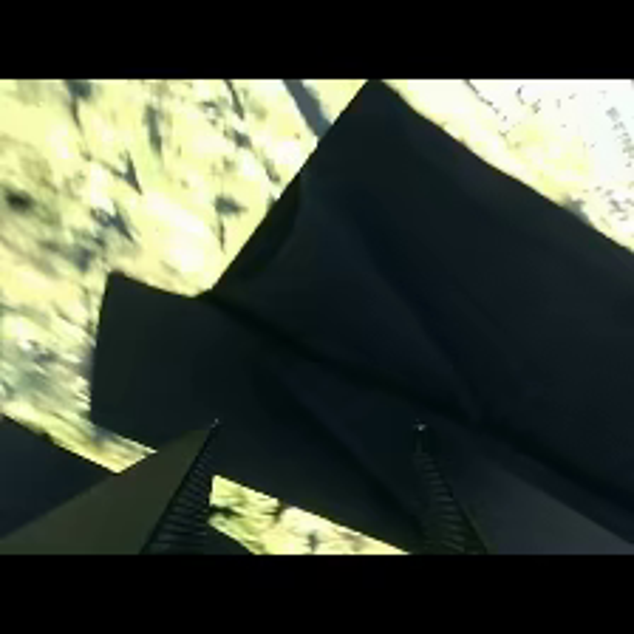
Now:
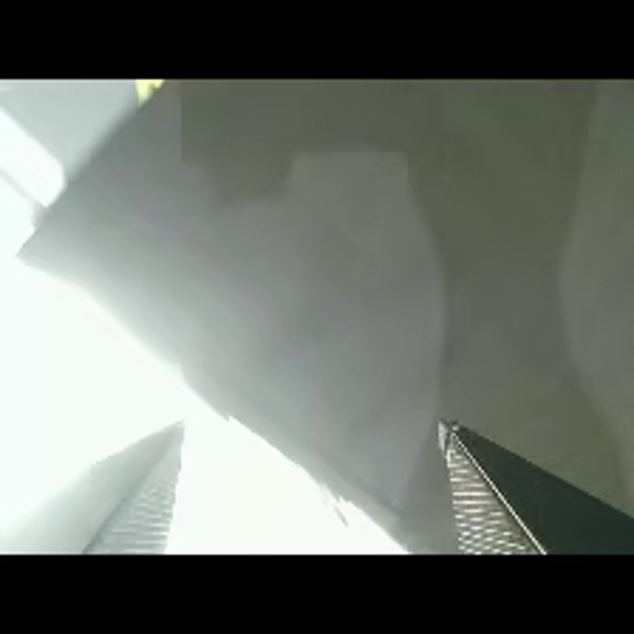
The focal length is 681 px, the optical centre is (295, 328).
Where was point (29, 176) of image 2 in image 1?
out of view
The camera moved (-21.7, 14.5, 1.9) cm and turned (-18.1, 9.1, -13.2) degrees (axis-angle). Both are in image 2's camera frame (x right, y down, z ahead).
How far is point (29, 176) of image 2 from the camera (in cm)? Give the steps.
In image 1: out of view, so can't triangulate
Depth by eye ≈ 24.8 cm
